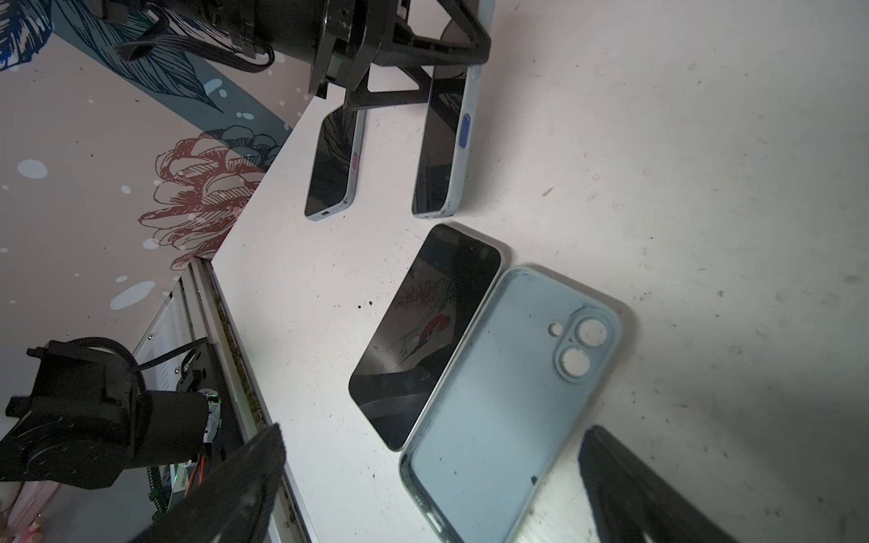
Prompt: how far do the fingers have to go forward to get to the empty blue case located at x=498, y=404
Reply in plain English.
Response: 0.066 m.

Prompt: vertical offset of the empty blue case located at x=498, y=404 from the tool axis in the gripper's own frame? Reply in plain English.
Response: Shift 0.062 m down.

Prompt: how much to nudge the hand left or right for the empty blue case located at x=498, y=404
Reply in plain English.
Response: Should be 0.041 m right.

